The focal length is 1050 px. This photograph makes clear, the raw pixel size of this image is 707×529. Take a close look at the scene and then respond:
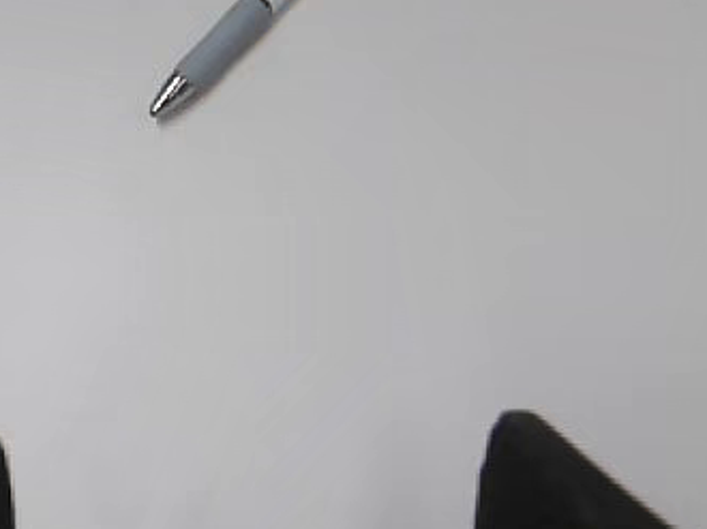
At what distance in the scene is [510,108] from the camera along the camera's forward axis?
1.148 feet

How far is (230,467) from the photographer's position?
11.96 inches

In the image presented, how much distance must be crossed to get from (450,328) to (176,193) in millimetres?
96

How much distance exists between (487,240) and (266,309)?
0.237 ft

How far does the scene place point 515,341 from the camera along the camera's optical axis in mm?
323

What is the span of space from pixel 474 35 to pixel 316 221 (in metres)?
0.086

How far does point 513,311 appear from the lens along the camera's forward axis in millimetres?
326

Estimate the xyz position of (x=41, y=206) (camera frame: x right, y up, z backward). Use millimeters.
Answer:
(-99, 18, -327)

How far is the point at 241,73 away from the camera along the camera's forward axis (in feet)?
1.141

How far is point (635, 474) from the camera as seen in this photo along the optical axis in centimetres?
31.2

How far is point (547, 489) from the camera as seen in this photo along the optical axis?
0.100 metres

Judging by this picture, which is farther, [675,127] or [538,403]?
[675,127]

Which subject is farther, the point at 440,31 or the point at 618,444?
the point at 440,31

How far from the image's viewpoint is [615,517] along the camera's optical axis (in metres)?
0.096

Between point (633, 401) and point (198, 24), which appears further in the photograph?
point (198, 24)

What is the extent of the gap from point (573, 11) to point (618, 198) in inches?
2.69

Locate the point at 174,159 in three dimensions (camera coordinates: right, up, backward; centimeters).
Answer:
(-5.8, 3.4, -33.6)

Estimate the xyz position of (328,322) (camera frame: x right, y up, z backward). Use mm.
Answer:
(-8, -18, -321)

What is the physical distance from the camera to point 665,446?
315 millimetres

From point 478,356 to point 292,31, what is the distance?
126mm

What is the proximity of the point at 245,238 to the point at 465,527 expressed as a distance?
0.357 ft
